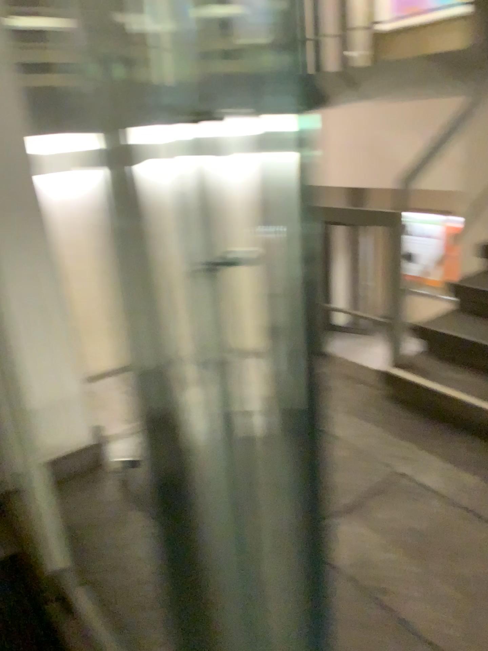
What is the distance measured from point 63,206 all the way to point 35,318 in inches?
19.3

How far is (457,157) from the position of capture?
255cm

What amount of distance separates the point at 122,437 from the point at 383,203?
5.85 ft

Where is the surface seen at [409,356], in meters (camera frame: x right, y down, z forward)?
(0.86, 0.20, 2.78)

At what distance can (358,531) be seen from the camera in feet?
6.35

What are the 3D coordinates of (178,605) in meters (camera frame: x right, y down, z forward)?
(-0.21, 0.94, 1.75)

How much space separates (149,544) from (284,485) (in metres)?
0.63

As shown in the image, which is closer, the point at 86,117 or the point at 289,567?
the point at 289,567

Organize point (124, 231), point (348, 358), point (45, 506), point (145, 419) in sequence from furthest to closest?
point (348, 358) → point (145, 419) → point (124, 231) → point (45, 506)

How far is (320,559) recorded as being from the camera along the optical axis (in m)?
1.86

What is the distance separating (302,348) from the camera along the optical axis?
301cm

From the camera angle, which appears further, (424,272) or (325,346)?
(325,346)

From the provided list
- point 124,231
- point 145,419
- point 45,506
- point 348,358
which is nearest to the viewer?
point 45,506

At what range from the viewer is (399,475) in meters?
2.20

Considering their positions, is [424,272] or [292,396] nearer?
[424,272]

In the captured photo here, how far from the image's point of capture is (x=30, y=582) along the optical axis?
182cm

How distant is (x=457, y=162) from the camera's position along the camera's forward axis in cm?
255

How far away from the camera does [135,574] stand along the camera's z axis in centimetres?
184

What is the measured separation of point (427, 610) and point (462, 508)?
503 millimetres

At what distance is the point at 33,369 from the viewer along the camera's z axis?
2291 mm

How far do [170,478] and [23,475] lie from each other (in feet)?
2.11

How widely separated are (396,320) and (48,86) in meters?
1.91

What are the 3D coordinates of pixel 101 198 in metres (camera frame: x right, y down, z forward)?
(-0.63, -0.53, 2.37)
